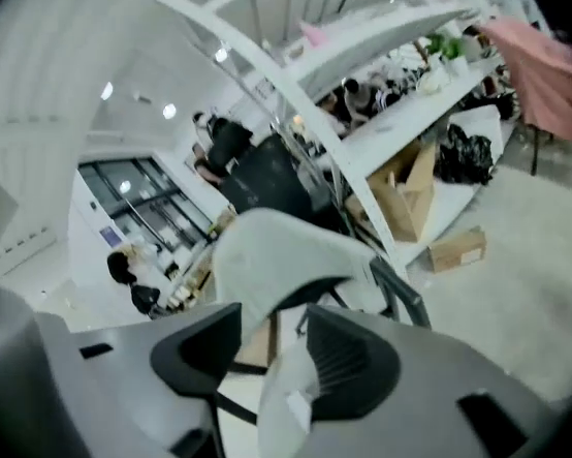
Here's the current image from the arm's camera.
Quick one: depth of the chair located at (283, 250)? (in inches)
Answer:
16.4in.
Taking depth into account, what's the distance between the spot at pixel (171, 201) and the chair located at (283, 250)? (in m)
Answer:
5.809m.
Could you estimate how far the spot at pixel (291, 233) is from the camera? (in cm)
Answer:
37.6cm.
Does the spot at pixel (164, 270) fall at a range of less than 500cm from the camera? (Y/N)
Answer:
Y.
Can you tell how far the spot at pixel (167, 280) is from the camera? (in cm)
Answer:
255.1cm.
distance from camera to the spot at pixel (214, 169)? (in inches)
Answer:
35.1in.
